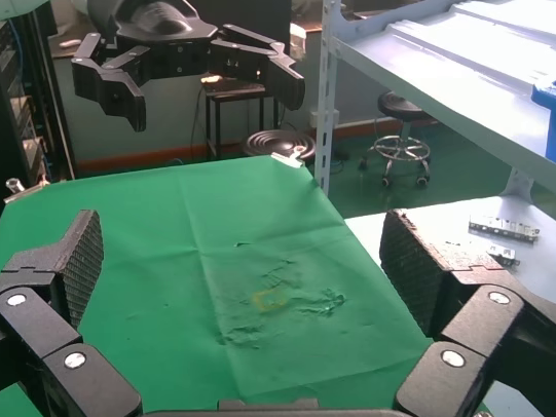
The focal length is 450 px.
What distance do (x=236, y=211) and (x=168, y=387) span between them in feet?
1.242

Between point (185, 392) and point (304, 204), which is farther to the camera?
point (304, 204)

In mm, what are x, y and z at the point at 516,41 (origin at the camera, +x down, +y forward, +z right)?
(-204, 582, 287)

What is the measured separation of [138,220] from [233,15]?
1.442 m

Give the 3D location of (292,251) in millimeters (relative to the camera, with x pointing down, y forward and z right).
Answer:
(70, 749, 21)

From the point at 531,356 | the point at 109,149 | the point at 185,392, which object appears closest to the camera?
the point at 531,356

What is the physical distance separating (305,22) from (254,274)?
2.053m

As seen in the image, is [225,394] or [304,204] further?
[304,204]

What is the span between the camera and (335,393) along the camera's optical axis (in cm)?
53.8

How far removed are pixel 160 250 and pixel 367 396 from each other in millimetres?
386

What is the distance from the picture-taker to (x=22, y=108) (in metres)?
2.064

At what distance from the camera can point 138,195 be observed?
0.869 metres

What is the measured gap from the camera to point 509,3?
0.670m

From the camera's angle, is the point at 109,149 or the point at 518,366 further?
the point at 109,149

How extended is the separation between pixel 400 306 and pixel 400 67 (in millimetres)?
324

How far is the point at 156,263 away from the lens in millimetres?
704

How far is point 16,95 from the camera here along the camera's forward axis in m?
1.986

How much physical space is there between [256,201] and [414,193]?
7.361ft

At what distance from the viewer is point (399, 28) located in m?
0.679

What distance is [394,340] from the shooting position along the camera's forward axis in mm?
609

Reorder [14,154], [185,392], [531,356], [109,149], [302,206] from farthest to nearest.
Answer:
1. [109,149]
2. [14,154]
3. [302,206]
4. [185,392]
5. [531,356]

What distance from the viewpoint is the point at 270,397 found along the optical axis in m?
0.525

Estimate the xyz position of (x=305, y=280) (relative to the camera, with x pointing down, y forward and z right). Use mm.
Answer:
(109, 692, 39)
